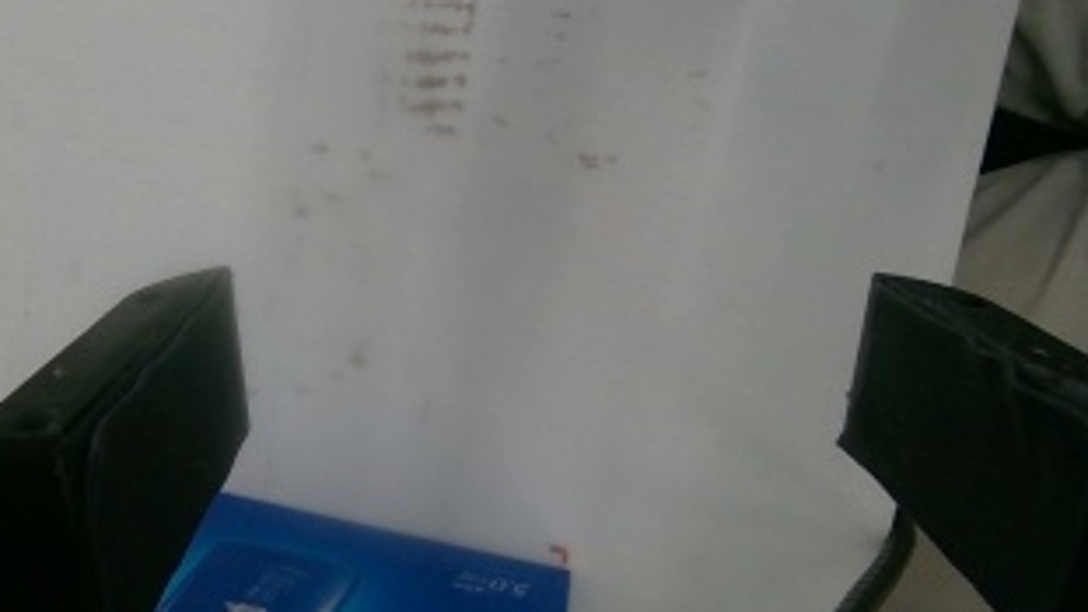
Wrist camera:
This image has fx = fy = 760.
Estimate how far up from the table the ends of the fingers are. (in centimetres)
24.0
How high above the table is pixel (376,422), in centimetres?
0.0
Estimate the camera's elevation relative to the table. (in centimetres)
35.2
